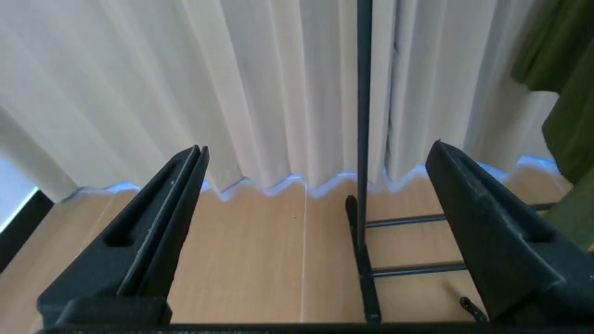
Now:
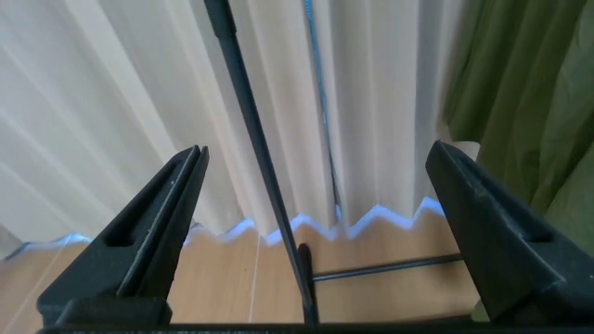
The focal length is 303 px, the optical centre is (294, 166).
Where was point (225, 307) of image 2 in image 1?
[280, 249]
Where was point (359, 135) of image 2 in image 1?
[419, 91]
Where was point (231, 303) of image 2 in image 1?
[285, 246]
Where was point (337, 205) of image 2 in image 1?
[384, 163]
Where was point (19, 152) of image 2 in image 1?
[93, 95]
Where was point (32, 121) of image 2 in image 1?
[113, 63]
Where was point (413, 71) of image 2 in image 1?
[485, 28]
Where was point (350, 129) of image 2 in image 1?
[413, 84]
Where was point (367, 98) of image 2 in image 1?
[433, 55]
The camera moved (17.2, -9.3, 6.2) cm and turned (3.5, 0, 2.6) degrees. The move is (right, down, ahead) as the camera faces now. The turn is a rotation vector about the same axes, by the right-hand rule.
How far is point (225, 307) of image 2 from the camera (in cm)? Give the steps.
Match in image 1: (280, 249)
Lens distortion: small
Without the rotation = (280, 249) rotated by (-3.5, 0, -2.6) degrees = (284, 270)
Parallax in x = 284 - 225 = 59 px
Pixels from centre = 284 - 294 = -10 px
Depth = (focal length × move right - pixels from centre × move ahead) / parallax = (303 × 17.2 - (-10) × 6.2) / 59 = (5211.6 - (-62)) / 59 = 5273.6 / 59 = 89.4 cm
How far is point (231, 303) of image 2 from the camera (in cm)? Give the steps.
Match in image 1: (285, 246)
Lens distortion: small
Without the rotation = (285, 246) rotated by (-3.5, 0, -2.6) degrees = (289, 266)
Parallax in x = 289 - 231 = 58 px
Pixels from centre = 289 - 294 = -5 px
Depth = (focal length × move right - pixels from centre × move ahead) / parallax = (303 × 17.2 - (-5) × 6.2) / 58 = (5211.6 - (-31)) / 58 = 5242.6 / 58 = 90.4 cm
